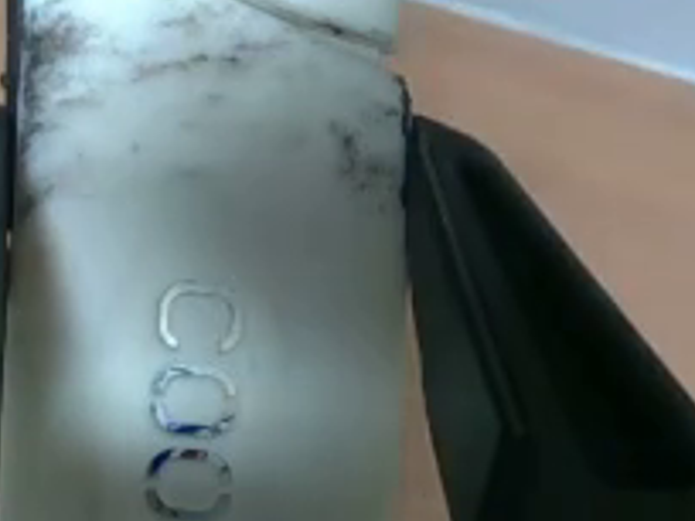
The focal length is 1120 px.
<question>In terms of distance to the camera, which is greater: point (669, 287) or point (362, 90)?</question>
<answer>The more distant is point (669, 287).</answer>
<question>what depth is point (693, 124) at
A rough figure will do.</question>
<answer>Approximately 656 mm.</answer>
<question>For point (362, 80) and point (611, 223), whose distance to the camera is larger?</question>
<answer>Point (611, 223) is more distant.</answer>
